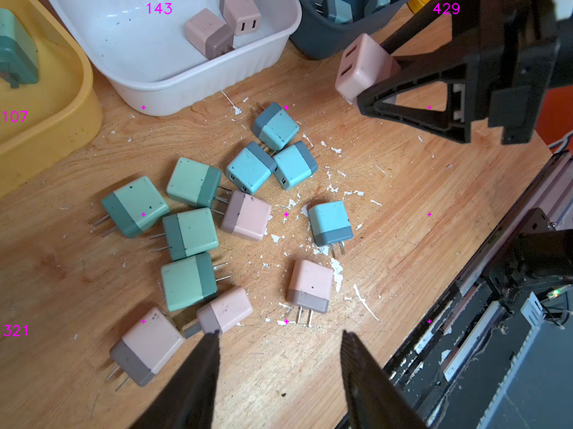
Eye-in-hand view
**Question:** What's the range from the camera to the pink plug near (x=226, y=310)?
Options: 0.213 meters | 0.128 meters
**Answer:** 0.213 meters

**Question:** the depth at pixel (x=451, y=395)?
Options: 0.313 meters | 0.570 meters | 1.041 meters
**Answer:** 0.313 meters

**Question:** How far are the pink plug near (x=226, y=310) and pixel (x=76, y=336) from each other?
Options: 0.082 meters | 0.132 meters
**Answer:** 0.132 meters

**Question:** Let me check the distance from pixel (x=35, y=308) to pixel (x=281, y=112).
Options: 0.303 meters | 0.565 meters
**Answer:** 0.303 meters

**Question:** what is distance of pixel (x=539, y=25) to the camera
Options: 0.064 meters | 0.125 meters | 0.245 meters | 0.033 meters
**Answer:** 0.125 meters

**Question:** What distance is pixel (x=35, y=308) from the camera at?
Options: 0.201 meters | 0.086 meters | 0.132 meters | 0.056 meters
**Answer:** 0.201 meters

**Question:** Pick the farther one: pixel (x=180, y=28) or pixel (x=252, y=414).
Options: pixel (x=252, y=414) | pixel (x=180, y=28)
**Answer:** pixel (x=180, y=28)

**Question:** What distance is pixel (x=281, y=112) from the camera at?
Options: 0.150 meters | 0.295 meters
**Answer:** 0.295 meters

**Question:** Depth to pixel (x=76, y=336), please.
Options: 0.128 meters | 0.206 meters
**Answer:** 0.206 meters

